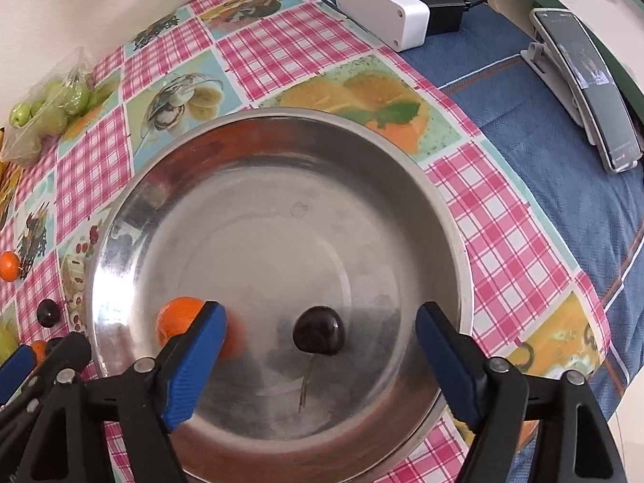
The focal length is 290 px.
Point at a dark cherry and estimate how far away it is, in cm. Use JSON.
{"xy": [318, 329], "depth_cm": 14.0}
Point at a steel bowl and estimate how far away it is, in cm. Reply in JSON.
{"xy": [273, 120], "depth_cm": 17.6}
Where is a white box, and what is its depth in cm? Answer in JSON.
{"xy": [382, 9], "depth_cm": 20.4}
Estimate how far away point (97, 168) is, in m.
0.23
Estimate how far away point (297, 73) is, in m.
0.23
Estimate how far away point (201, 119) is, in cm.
22.7
